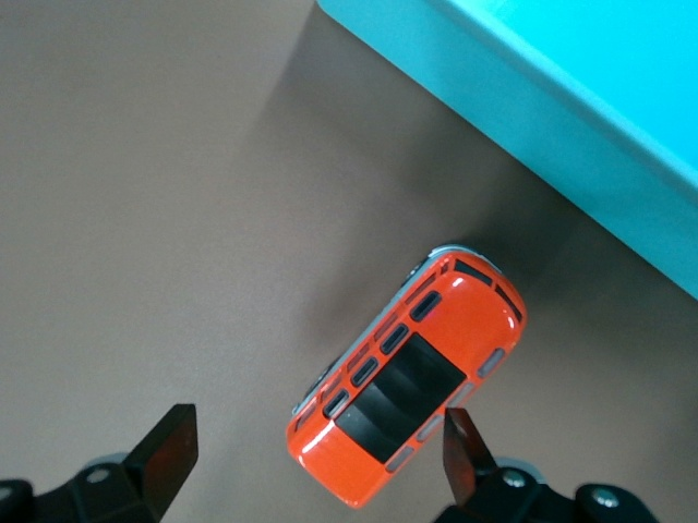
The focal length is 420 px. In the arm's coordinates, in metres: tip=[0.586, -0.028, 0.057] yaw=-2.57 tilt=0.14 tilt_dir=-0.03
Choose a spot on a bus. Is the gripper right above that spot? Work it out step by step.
Bus: at (409, 376)
Spot straight below the gripper: (328, 406)
Offset right in the picture ≈ 0.033 m
Offset up in the picture ≈ 0.014 m
Picture right, in the arm's axes = (cos(yaw), sin(yaw)) = (cos(-2.57), sin(-2.57)) = (-0.841, -0.541)
Picture up, in the arm's axes = (-sin(yaw), cos(yaw)) = (0.541, -0.841)
Move = offset right * picture right + offset up * picture up = 0.033 * (-0.841, -0.541) + 0.014 * (0.541, -0.841) = (-0.020, -0.030) m
Target = tip + move = (0.586, -0.028) + (-0.020, -0.030) = (0.566, -0.058) m
Distance to move = sqrt((-0.020)^2 + (-0.030)^2) = 0.036 m
Lined up (within 0.02 m)? 0.036 >= 0.02, so no
